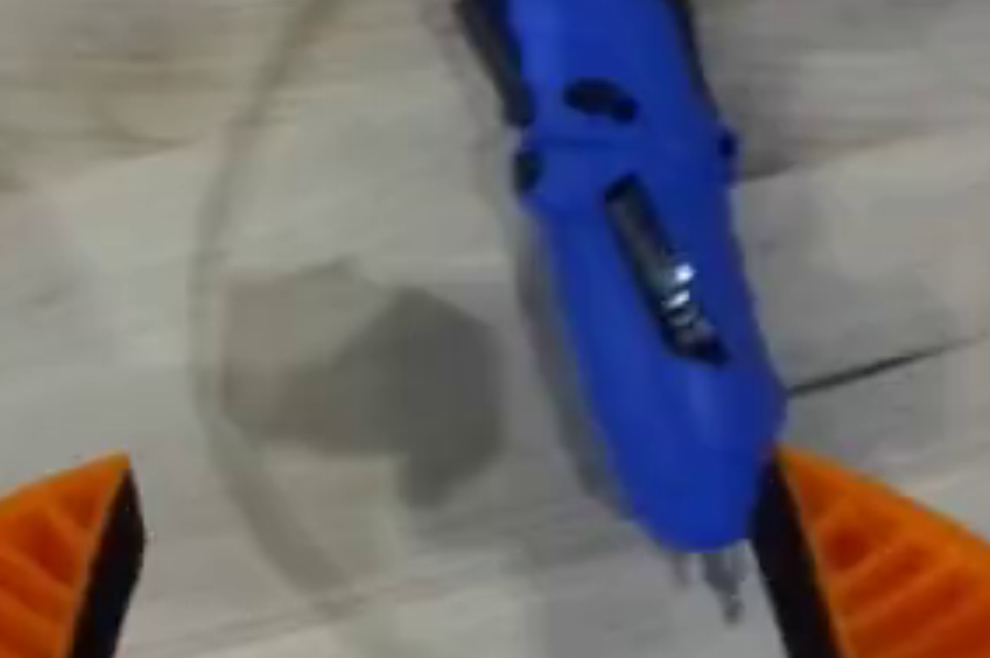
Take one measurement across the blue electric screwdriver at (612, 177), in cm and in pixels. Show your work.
True span ≈ 5.2 cm
Endpoints: (525, 204), (733, 142)
Apparent span = √((733 − 525)² + (204 − 142)²) = 217 px
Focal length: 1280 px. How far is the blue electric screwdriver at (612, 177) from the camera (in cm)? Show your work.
Depth = focal length × true span / apparent span = 1280 × 5.2 / 217 = 30.7 cm
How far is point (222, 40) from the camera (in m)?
0.335
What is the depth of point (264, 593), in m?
0.362
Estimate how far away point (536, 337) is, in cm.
34.9
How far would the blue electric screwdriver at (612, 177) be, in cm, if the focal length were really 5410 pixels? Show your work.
Depth = focal length × true span / apparent span = 5410 × 5.2 / 217 = 129.6 cm
